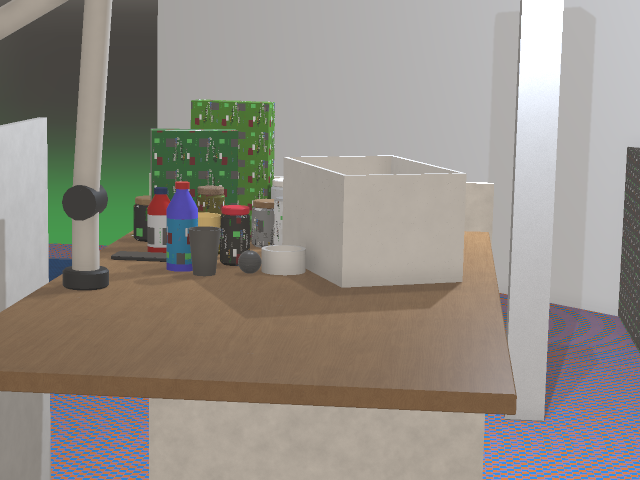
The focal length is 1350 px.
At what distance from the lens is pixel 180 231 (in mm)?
2768

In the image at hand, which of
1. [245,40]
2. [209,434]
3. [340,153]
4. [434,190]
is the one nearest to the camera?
[434,190]

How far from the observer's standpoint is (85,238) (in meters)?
2.56

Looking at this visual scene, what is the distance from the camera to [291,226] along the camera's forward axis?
9.603 ft

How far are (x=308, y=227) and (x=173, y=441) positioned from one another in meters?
1.07

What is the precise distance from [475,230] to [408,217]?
842mm

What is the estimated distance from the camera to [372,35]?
22.968 feet

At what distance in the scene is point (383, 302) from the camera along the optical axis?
2508 mm

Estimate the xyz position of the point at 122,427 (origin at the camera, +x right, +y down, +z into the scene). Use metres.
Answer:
(-0.617, 0.586, 4.225)

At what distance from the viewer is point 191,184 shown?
9.996 feet

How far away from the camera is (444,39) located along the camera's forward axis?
6.64 metres

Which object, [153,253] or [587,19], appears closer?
[153,253]

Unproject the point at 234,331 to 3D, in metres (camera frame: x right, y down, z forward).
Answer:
(-0.142, 0.152, 2.244)

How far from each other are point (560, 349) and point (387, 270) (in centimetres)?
286.4

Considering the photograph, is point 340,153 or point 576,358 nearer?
point 576,358

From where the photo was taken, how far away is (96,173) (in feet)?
8.38

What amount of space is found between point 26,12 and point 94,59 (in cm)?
14.9
